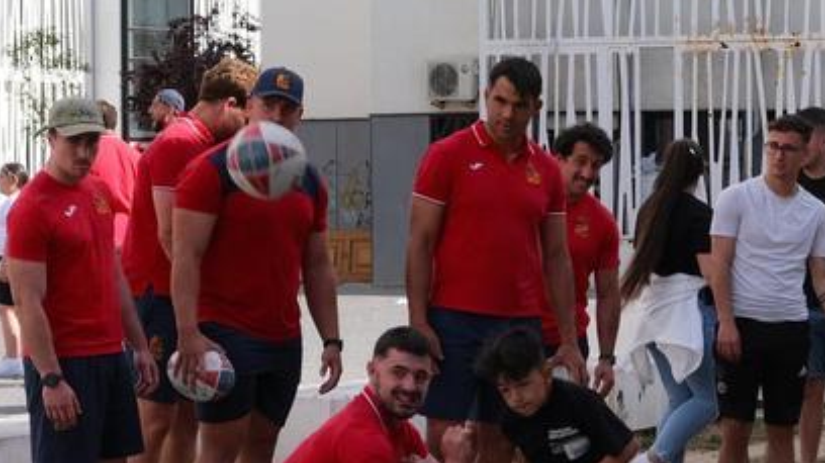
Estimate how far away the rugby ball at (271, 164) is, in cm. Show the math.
Edge pixels: (225, 160), (308, 160)
Physical span: about 29.5 cm
Apparent span = 308 - 225 = 83 px
Focal length: about 2890 px
Distance = focal length * physical span / apparent span = 2890 * 29.5 / 83 = 1027.2 cm
